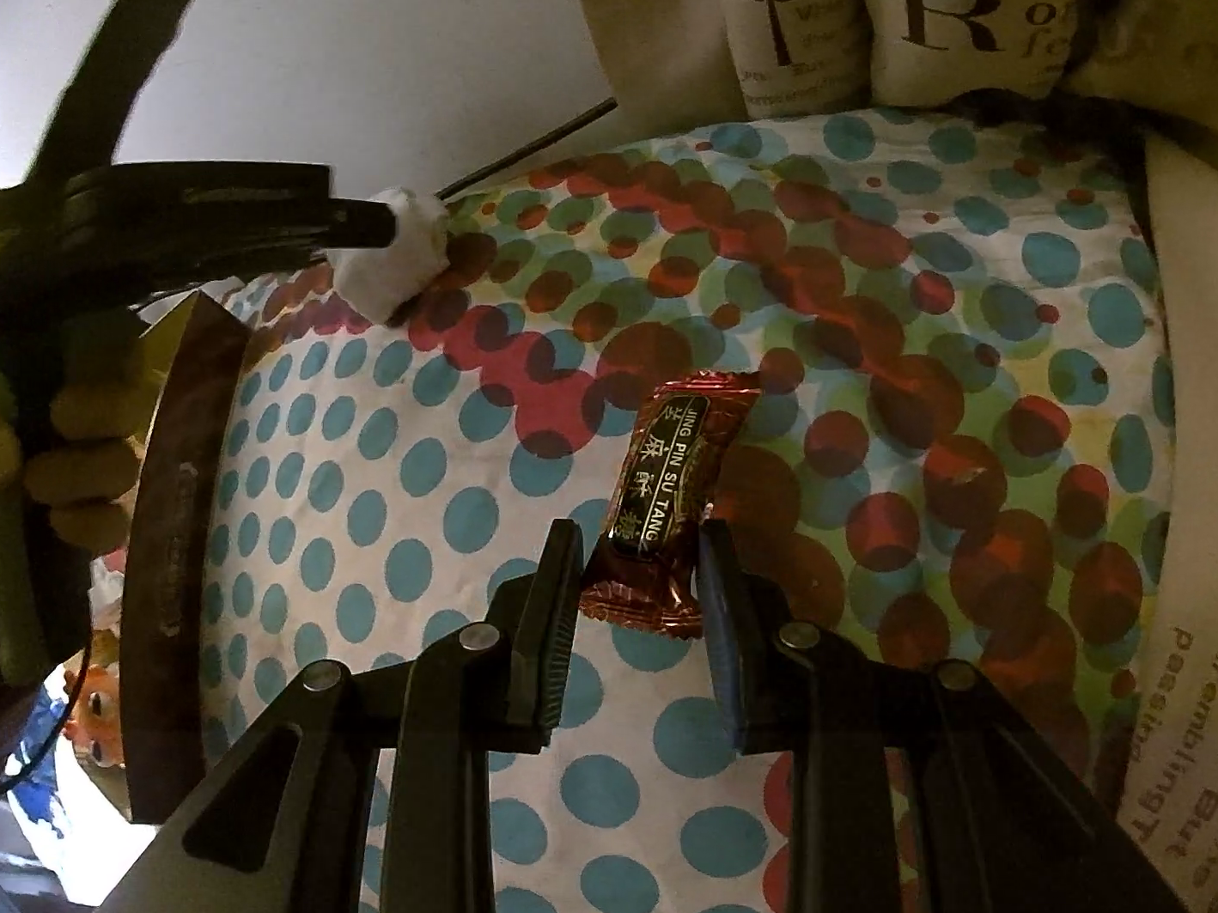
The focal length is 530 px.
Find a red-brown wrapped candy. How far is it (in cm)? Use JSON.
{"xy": [675, 497], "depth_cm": 11.5}
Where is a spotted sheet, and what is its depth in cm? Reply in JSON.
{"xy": [813, 351], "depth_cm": 16.2}
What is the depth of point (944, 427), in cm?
13.9
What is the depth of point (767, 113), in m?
0.211
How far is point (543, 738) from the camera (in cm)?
6.4
